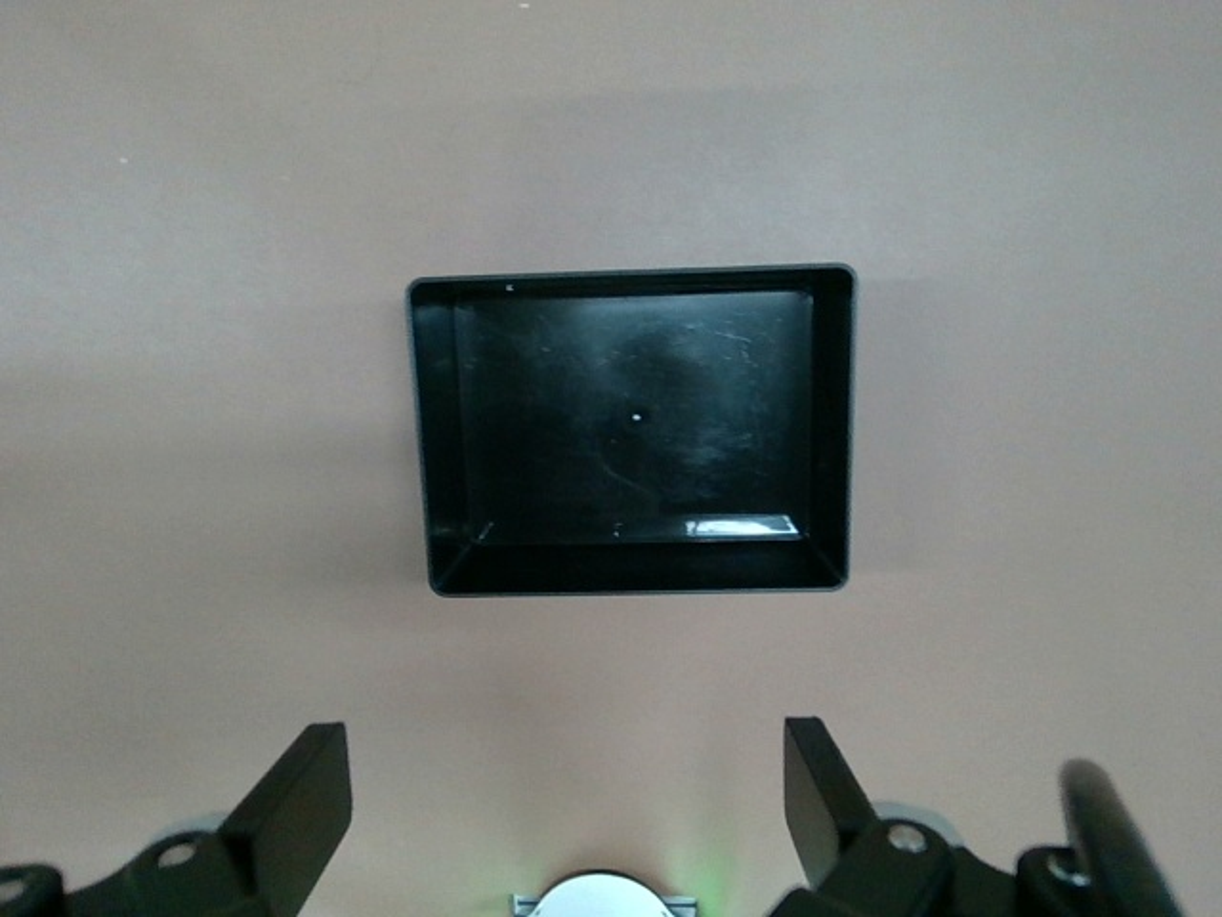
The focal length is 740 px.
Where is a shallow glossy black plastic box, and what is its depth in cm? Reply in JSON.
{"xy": [634, 430], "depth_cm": 64.5}
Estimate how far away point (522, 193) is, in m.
0.608
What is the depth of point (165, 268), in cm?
63.5
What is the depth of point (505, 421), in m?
0.649
